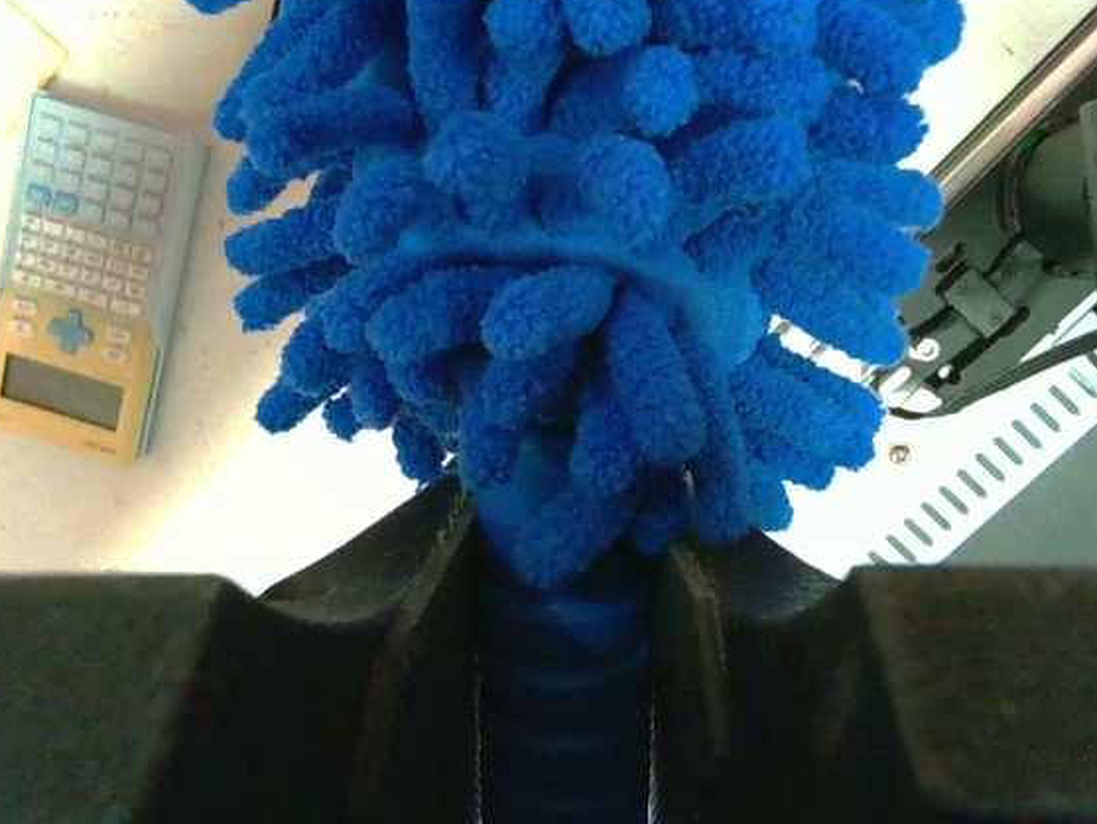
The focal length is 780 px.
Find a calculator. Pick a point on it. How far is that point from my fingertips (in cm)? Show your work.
Where the fingertips would meet: at (564, 443), depth ≈ 14.9 cm
Calculator: at (107, 192), depth ≈ 34.7 cm
Ahead = object depth - fingertip depth = 34.7 - 14.9 = 19.8 cm
Right of the fingertips ≈ -20.9 cm
Down from the fingertips ≈ -8.9 cm
Straight-line distance = √(ahead² + right² + down²) = √(19.8² + (-20.9)² + (-8.9)²) = 30.1 cm
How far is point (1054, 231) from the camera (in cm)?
30.7
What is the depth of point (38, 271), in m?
0.35
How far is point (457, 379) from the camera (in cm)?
10.0
